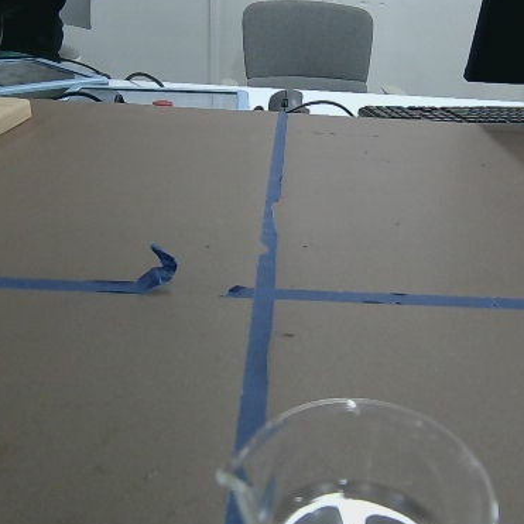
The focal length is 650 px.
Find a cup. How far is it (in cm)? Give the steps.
Position in the image: (343, 478)
Edges: (218, 477), (487, 477)
Apparent size = 487 - 218 = 269 px
Real size ≈ 8.8 cm
Distance = focal length × real size / apparent size = 650 × 8.8 / 269 = 21.3 cm
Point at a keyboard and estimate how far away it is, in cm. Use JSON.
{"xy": [475, 112], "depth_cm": 117.6}
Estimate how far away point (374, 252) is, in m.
0.377
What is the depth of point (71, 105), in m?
0.661
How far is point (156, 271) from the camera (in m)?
0.323
